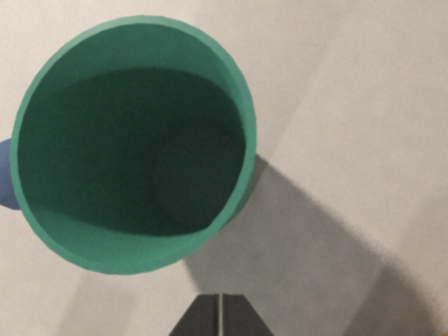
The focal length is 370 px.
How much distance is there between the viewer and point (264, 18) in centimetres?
22.1

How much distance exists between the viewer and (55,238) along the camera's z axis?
123 mm

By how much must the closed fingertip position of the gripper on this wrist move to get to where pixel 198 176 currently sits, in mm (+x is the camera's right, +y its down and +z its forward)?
(-13, -36, 95)

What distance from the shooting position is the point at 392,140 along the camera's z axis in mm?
194

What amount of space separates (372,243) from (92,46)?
158 mm

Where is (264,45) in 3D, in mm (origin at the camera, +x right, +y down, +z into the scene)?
(24, -72, 218)

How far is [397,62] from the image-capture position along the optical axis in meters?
0.200

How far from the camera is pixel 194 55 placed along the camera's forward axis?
0.137m

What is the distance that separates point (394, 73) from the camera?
0.200 m

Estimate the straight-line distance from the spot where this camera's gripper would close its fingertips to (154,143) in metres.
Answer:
0.115

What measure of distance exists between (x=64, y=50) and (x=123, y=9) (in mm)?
126

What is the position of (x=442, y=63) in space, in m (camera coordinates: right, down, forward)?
(0.115, -0.055, 0.196)

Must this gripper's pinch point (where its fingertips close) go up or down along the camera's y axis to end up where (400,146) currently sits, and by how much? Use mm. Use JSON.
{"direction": "up", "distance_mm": 52}

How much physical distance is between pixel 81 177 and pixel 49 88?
0.040 meters

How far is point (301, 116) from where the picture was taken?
207 millimetres

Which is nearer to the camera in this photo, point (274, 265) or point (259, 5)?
point (274, 265)

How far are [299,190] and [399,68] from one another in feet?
0.279

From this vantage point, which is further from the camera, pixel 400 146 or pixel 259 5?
pixel 259 5

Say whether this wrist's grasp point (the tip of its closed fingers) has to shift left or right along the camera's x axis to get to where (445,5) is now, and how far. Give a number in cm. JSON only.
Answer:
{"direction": "right", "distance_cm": 12.1}

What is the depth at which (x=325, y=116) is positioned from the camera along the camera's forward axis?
204 mm

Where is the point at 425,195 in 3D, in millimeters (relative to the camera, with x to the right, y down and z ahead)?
(101, 14, 187)

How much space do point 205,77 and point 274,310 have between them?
0.405ft

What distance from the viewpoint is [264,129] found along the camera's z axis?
0.210 meters
